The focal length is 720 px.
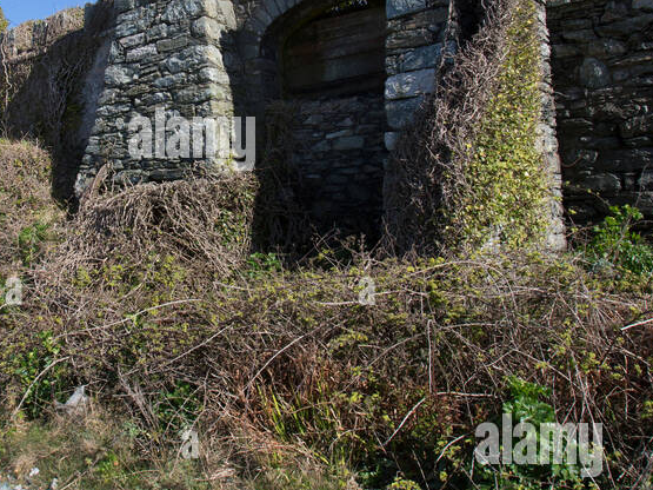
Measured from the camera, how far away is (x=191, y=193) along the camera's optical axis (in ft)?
25.9

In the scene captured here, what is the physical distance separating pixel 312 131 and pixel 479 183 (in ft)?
8.45

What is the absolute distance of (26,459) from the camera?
5.02 metres

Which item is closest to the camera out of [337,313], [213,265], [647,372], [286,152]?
[647,372]

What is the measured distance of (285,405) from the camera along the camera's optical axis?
4.85 meters

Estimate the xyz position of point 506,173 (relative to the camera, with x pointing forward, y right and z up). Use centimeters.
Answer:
(662, 150, 63)

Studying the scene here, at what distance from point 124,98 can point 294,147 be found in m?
2.40

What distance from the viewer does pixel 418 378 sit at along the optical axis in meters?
4.62

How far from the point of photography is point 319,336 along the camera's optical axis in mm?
4916

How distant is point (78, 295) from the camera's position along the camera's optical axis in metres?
6.31

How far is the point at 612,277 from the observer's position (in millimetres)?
4943

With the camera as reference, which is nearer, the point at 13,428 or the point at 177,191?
the point at 13,428

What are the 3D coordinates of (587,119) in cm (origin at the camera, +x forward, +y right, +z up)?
(781, 255, 128)

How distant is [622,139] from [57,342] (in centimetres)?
571

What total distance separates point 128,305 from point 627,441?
368cm

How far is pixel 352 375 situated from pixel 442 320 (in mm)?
648

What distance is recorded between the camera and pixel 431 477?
14.4 feet

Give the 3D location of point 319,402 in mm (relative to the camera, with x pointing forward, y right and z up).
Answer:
(4773, -74, -992)

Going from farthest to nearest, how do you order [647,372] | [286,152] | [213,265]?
[286,152] > [213,265] > [647,372]

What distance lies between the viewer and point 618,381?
4164mm

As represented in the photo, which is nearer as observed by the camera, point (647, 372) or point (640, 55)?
point (647, 372)

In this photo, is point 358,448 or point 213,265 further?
point 213,265

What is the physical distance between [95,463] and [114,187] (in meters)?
4.52
